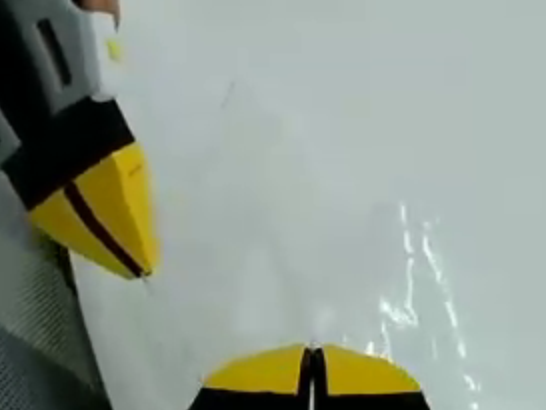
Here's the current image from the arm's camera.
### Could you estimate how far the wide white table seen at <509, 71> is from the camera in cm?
45.9 centimetres

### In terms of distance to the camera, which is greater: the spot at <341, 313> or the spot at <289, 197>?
the spot at <289, 197>

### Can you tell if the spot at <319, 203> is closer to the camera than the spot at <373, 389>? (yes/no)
no

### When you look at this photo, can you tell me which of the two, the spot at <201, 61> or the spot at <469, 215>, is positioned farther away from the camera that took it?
the spot at <201, 61>

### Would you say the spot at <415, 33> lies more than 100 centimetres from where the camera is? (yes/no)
no

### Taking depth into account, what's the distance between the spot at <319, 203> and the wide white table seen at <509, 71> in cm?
33.1 centimetres

